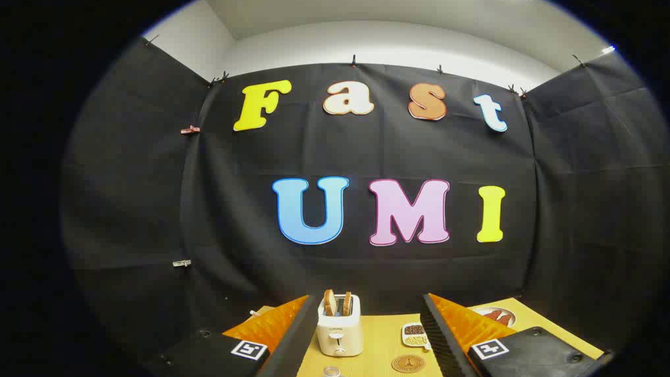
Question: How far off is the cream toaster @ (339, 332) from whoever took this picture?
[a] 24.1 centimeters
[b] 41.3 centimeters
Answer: [b] 41.3 centimeters

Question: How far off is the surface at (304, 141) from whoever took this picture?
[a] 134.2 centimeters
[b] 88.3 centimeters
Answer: [b] 88.3 centimeters

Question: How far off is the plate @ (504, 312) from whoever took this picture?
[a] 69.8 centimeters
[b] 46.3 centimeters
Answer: [b] 46.3 centimeters

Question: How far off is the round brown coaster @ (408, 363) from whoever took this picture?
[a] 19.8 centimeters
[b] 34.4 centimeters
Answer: [b] 34.4 centimeters

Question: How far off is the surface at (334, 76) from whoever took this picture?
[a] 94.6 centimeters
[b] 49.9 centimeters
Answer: [a] 94.6 centimeters

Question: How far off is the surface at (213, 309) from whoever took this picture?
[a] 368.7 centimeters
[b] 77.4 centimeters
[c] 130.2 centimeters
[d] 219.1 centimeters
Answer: [b] 77.4 centimeters

